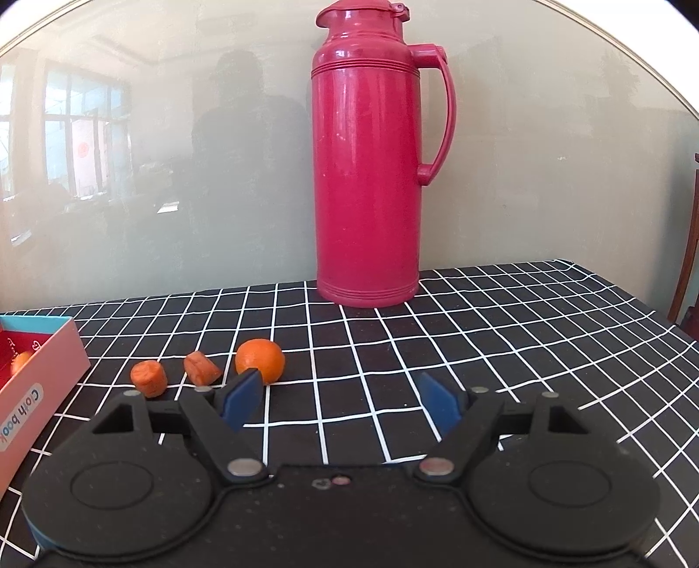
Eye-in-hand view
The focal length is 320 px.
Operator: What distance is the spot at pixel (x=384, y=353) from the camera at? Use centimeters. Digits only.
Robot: 29.3
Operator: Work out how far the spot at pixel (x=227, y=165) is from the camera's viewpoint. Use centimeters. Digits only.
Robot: 40.4
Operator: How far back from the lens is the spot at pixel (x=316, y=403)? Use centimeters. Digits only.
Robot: 23.6
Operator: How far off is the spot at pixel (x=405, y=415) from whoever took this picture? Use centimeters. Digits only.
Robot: 22.2
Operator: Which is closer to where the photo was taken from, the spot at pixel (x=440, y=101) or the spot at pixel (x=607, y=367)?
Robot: spot at pixel (x=607, y=367)
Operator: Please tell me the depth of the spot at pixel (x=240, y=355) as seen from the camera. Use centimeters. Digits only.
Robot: 24.3
